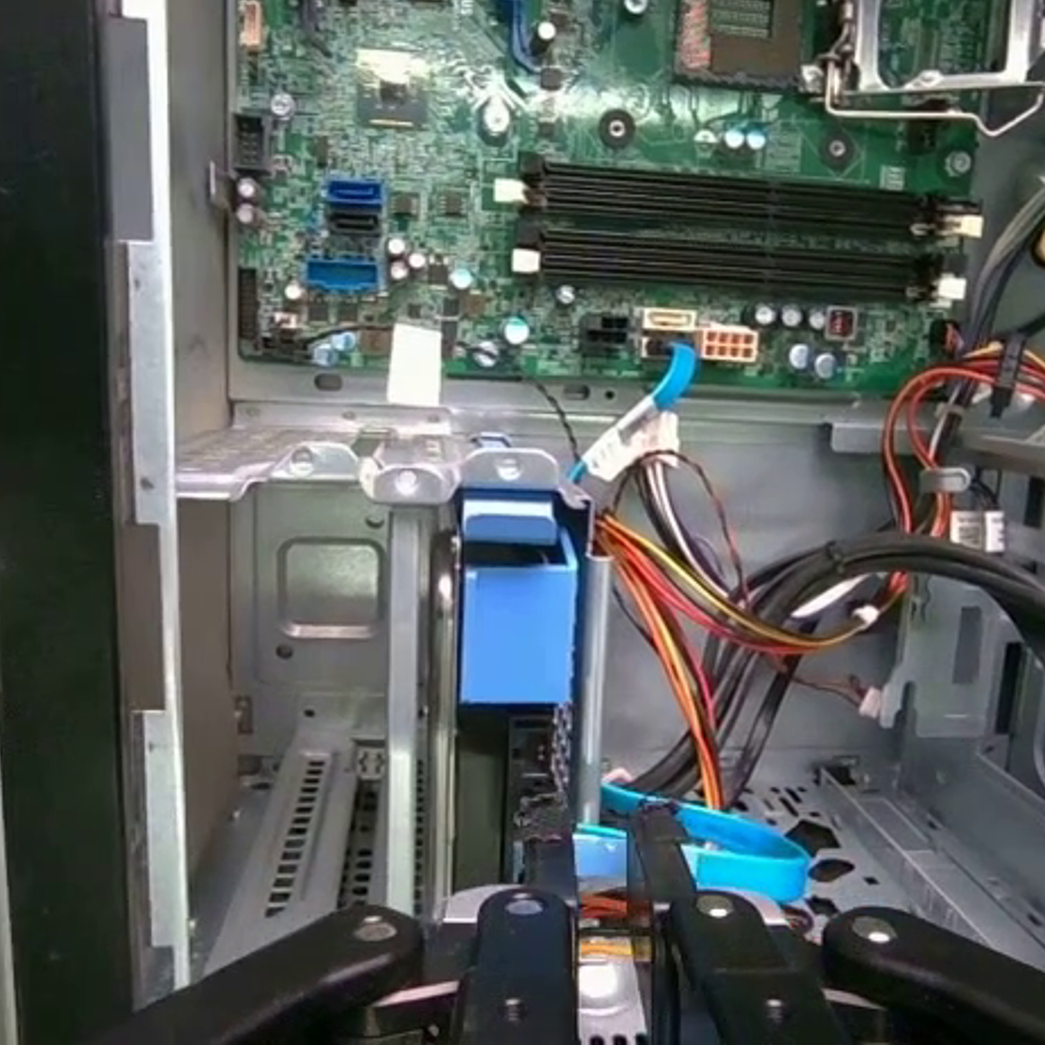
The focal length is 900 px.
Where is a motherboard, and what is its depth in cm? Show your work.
Location: (568, 163)
Opposite edges: (234, 177), (971, 177)
Apparent size = 971 − 234 = 737 px
Physical size ≈ 25.3 cm
Distance from the camera = focal length × physical size ÷ apparent size = 900 × 25.3 ÷ 737 = 30.9 cm
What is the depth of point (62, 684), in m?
0.15
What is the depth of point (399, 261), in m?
0.29
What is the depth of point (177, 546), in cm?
15.2
